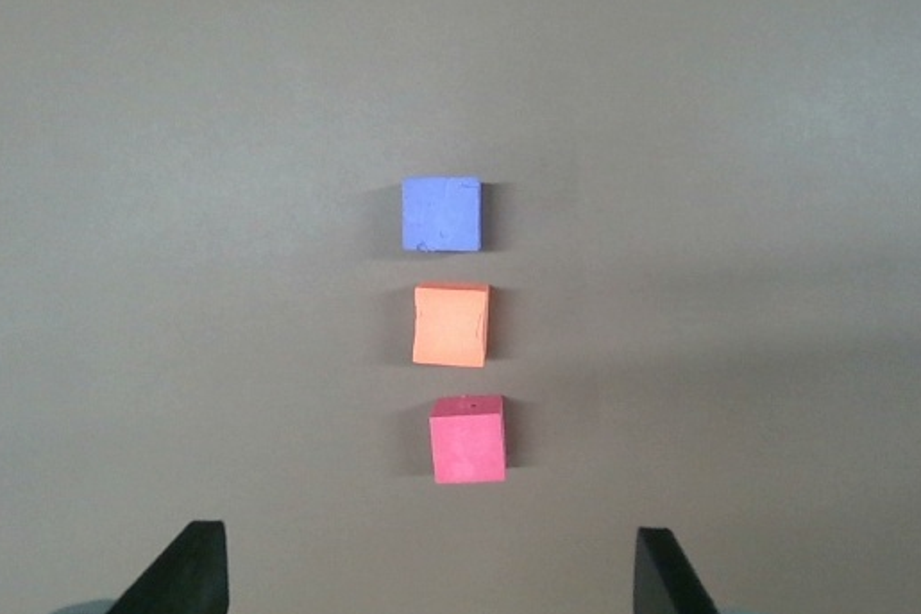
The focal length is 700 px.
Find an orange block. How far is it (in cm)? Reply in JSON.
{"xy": [453, 314], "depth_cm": 56.5}
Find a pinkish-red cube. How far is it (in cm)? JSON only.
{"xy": [467, 435], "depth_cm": 58.3}
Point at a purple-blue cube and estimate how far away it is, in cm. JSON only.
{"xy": [440, 206], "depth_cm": 55.8}
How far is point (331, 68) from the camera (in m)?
0.605
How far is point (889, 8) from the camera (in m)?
0.577
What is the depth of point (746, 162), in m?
0.599
